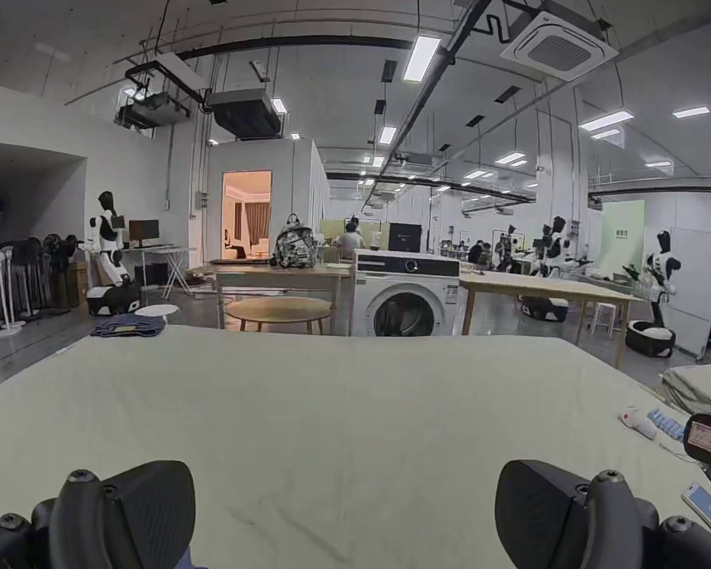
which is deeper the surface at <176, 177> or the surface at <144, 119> surface at <176, 177>
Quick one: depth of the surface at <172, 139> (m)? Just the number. 5.28
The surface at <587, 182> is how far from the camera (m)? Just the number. 5.58
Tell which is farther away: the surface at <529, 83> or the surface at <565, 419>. surface at <529, 83>
